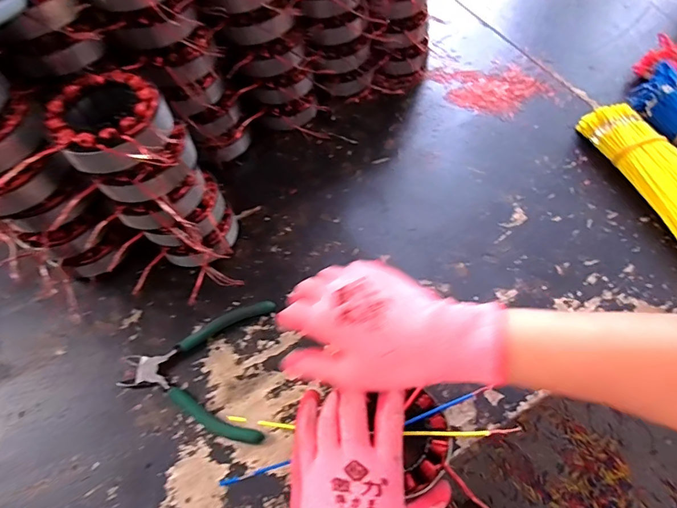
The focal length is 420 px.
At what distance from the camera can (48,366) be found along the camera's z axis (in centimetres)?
41.3

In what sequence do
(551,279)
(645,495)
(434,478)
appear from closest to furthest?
1. (434,478)
2. (551,279)
3. (645,495)

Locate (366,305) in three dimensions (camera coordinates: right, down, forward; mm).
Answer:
(19, 35, 284)

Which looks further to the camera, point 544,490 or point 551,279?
point 544,490

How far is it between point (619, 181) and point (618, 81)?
17.9 centimetres

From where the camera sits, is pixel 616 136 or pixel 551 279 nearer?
pixel 551 279

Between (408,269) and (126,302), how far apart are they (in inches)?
11.99

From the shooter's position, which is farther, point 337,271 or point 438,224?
point 438,224

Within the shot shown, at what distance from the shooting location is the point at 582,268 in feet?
1.43

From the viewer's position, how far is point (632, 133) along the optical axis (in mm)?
476

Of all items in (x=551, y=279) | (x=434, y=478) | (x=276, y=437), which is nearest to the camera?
(x=434, y=478)

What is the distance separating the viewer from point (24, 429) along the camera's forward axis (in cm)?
38.0

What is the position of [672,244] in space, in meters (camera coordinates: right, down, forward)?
(0.351, -0.010, 0.441)

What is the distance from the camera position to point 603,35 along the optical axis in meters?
0.62

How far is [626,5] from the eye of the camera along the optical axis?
0.66 meters

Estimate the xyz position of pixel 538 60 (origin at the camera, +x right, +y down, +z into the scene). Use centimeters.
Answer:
(28.6, -27.7, 60.1)

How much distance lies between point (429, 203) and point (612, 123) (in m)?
0.23

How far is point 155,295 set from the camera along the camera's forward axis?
0.45 m

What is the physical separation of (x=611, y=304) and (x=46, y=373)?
55.8cm

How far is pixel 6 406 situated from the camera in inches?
15.51

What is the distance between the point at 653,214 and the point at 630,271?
8.0 cm

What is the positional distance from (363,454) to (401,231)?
25.2 cm

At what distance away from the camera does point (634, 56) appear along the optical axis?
586mm
